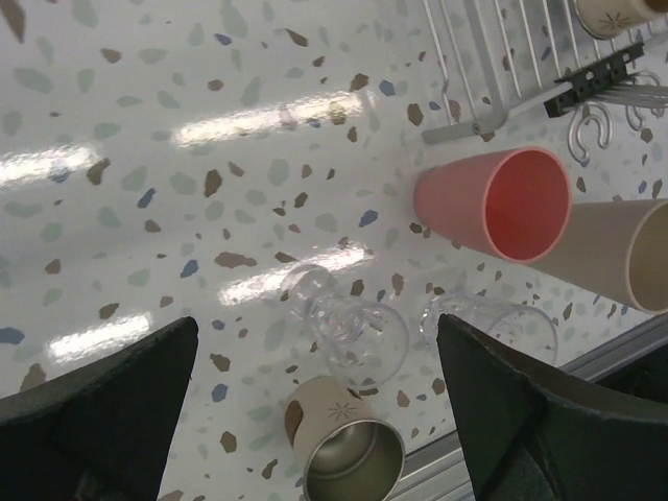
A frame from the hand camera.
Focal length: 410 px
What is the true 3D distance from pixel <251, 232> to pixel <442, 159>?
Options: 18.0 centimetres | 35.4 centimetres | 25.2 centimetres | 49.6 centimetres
18.0 centimetres
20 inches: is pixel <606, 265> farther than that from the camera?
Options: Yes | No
No
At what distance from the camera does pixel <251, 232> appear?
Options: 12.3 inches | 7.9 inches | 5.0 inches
12.3 inches
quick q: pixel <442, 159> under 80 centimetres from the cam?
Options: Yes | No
Yes
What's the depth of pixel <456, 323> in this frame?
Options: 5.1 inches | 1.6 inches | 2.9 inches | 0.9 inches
5.1 inches
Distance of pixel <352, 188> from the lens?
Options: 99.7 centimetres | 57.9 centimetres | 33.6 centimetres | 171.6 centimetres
33.6 centimetres
